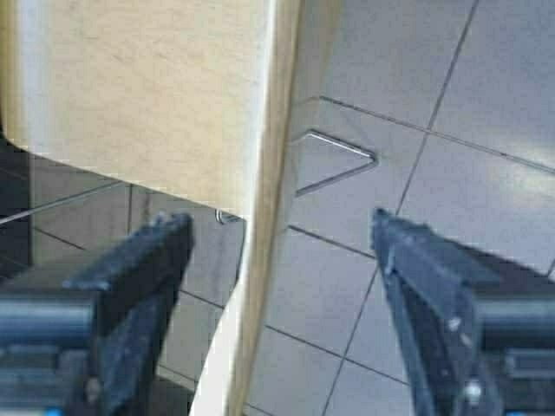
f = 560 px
Can you tell how far pixel (38, 162) is from the camera, in centimetres? -> Somewhere near 123.5 centimeters.
Can you tell how far pixel (463, 169) is from the camera, in centimetres? -> Somewhere near 98.2 centimeters.
Can you tell how far pixel (268, 373) is from the camera, in centimetres? -> Somewhere near 133.8 centimeters.
Can you tell how far pixel (440, 41) is from the camera, in centimetres? -> Somewhere near 89.5 centimeters.
Can you tell how far pixel (422, 77) is from the camera, in centimetres? -> Somewhere near 92.8 centimeters.
